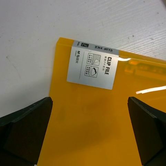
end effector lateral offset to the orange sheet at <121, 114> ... Right by 4.9 cm.
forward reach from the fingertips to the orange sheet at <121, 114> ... 1.9 cm.
